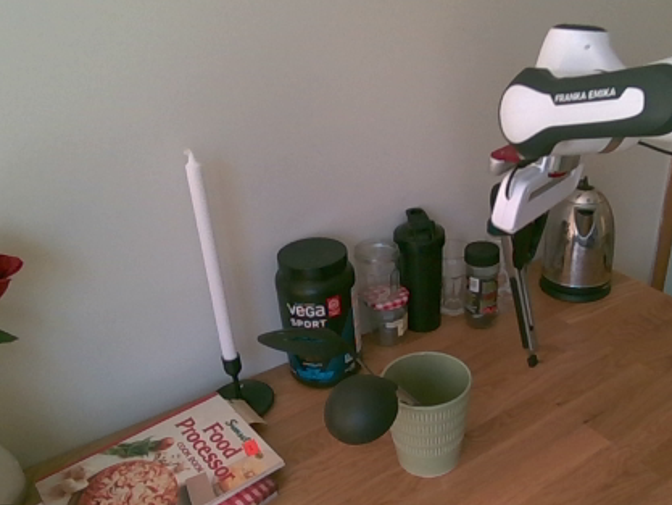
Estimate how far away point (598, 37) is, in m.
0.763
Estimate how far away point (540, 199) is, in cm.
88.7
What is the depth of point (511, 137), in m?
0.726
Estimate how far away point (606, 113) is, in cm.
60.9
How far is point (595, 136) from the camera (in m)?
0.629
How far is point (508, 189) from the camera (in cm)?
82.7
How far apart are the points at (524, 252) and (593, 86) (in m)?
0.365
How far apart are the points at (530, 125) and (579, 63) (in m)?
0.136
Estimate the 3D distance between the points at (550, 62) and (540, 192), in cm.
17.5
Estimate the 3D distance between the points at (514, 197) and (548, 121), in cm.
16.7
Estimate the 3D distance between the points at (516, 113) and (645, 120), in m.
0.172
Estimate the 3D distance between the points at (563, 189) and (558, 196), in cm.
1.4
